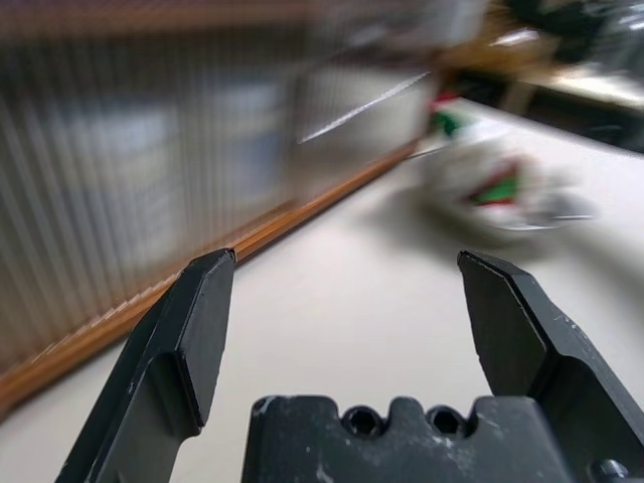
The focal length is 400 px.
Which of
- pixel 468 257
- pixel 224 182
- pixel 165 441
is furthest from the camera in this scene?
pixel 224 182

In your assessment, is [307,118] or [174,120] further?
[307,118]

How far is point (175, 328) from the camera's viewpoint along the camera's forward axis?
0.235ft

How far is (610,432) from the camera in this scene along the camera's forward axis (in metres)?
0.062

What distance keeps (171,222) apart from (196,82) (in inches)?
3.06

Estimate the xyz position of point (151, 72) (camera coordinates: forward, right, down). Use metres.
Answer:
(0.175, -0.077, -0.077)

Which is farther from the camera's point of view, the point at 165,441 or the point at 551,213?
the point at 551,213

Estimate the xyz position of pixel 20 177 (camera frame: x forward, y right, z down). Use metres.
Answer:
(0.154, -0.119, -0.026)

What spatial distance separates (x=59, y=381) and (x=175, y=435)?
0.533 feet

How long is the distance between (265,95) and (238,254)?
10.4cm

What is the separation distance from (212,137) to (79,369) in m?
0.141

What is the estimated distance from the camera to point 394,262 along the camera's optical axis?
1.004ft

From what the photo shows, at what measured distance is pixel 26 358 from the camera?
19.1cm

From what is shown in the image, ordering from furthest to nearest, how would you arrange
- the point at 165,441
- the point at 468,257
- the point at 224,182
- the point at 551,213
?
1. the point at 551,213
2. the point at 224,182
3. the point at 468,257
4. the point at 165,441

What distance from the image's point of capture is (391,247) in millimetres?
322

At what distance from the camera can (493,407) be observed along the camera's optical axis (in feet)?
0.200

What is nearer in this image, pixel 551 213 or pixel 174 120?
pixel 174 120

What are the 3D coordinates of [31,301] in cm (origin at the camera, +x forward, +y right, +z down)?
(18.1, -13.5, 2.7)

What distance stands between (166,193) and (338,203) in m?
0.192

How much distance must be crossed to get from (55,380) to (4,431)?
0.027m

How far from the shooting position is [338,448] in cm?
5.6

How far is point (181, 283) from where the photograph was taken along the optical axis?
8.4 centimetres

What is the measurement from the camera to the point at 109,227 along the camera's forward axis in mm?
194
